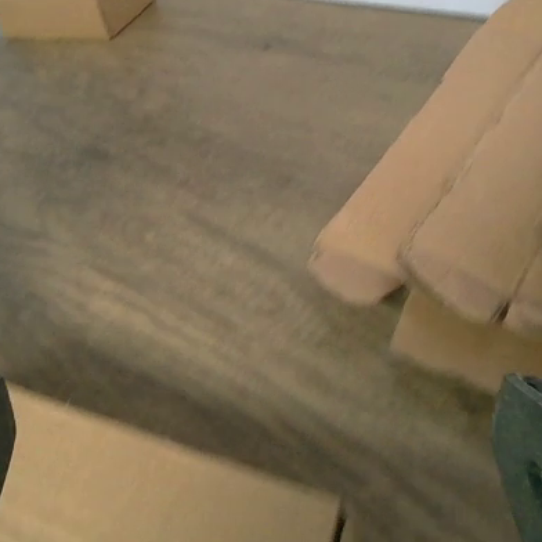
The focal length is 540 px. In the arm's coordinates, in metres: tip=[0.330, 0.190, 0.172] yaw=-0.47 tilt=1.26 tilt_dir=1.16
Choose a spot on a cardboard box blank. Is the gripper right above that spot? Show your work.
Cardboard box blank: at (358, 246)
Spot straight below the gripper: (306, 530)
Error right in the image ~ 0.032 m
Error up in the image ~ 0.169 m
Image right, in the arm's axes = (cos(yaw), sin(yaw)) = (cos(-0.47), sin(-0.47)) = (0.892, -0.453)
Image up, in the arm's axes = (-sin(yaw), cos(yaw)) = (0.453, 0.892)
Move = error right * image right + error up * image up = 0.032 * (0.892, -0.453) + 0.169 * (0.453, 0.892) = (0.105, 0.136) m
Goal = tip + move = (0.330, 0.190) + (0.105, 0.136) = (0.435, 0.326) m
Distance to move = sqrt(0.105**2 + 0.136**2) = 0.172 m
Lined up (within 0.02 m)? 0.172 >= 0.02, so no
